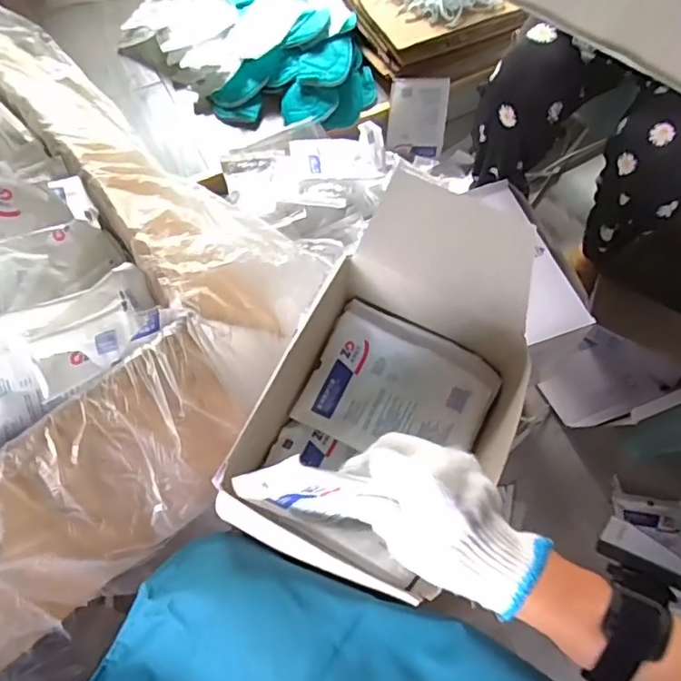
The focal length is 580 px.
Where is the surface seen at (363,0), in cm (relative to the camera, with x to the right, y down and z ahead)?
(5.1, -75.0, 126.8)

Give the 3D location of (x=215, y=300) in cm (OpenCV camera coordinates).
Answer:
(-12.0, -3.9, 55.4)

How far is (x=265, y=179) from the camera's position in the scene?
1137mm

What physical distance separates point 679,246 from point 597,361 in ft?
0.829

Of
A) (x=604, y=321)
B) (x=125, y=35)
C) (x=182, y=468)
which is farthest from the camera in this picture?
(x=125, y=35)

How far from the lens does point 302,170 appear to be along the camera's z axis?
3.717ft

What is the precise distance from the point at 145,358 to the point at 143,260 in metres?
0.109

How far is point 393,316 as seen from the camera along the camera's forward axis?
25.01 inches

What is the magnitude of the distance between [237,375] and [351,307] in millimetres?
153

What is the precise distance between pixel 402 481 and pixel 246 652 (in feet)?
0.655

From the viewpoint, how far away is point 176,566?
0.512 m

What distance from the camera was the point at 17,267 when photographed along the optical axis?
1.716 ft

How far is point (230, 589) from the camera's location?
49.0cm

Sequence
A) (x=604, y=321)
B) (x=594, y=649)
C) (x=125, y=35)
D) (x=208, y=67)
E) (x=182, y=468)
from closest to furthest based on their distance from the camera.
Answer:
(x=594, y=649), (x=182, y=468), (x=604, y=321), (x=208, y=67), (x=125, y=35)

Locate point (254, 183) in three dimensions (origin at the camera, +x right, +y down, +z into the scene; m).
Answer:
(-0.169, -0.308, 1.132)

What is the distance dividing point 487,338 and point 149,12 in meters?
1.261

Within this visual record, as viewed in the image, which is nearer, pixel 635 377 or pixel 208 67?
pixel 635 377

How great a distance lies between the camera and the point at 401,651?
0.442m

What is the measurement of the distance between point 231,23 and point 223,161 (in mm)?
374

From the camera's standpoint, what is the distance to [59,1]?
1410 mm

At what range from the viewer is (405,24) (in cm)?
122.8

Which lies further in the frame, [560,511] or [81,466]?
[560,511]

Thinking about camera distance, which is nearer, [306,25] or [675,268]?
[675,268]
